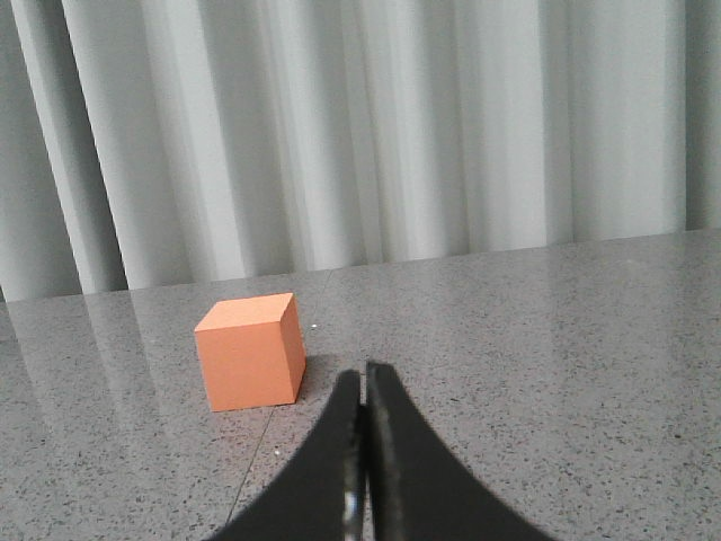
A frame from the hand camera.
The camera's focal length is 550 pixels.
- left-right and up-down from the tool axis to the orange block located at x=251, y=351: 3.0 inches left / 4.9 inches down
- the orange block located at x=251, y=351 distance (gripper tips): 10.9 inches
